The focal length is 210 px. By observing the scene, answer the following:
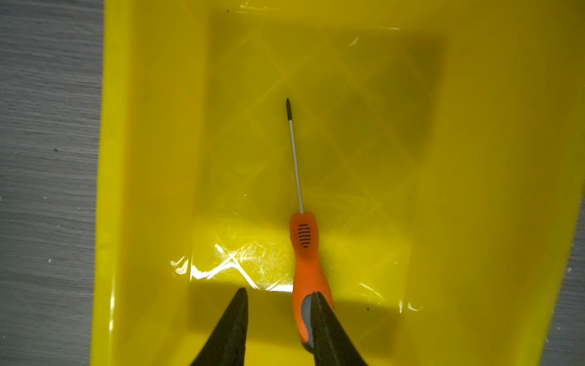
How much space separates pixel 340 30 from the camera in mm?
129

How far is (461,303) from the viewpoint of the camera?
10.7 cm

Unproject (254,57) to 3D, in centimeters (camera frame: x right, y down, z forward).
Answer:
(-1.7, -7.5, 13.1)

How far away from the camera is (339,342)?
0.06 metres

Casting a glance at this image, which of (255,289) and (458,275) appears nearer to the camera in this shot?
(458,275)

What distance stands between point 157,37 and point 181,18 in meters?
0.03

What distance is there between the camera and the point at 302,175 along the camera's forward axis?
0.458ft

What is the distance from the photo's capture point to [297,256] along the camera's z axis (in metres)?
0.13

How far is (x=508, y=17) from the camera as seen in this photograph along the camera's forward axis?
0.09m

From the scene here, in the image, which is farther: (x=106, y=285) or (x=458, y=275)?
(x=458, y=275)

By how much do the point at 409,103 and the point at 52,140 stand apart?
0.25 meters

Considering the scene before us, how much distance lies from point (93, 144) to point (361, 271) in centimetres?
20.7

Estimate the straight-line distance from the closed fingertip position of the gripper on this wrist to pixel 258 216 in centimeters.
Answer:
6.0

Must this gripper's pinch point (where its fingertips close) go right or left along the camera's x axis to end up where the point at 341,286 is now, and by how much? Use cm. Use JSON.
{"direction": "right", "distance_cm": 4.5}

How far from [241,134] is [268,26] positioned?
65 millimetres

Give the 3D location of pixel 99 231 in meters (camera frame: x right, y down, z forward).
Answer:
(-0.071, 0.017, 0.080)

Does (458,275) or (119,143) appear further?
(458,275)

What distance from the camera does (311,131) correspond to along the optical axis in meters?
0.14

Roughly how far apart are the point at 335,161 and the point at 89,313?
8.47 inches

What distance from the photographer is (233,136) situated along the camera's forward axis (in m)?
0.14

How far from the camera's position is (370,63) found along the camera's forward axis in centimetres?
13.0

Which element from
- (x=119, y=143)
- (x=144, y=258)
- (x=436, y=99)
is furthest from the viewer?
(x=436, y=99)

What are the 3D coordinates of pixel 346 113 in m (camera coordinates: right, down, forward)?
(0.042, -0.043, 0.134)

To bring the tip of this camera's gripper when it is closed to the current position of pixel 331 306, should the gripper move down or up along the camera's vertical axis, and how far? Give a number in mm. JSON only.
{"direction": "down", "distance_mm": 20}

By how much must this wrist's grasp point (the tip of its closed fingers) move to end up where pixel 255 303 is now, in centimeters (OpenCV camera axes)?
(-1.8, 3.3, 5.8)

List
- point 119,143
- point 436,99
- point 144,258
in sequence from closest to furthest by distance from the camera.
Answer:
point 119,143, point 144,258, point 436,99

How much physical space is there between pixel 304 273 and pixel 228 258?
2.23 inches
